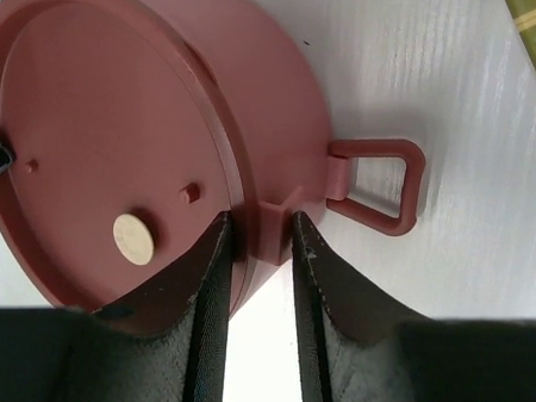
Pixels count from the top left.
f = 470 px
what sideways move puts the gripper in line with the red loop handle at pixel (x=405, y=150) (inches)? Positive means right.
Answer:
+2.1
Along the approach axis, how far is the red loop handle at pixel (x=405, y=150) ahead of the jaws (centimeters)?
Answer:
3.2
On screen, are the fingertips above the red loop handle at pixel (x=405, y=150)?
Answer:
no
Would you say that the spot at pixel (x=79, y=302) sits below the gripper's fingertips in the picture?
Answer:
yes
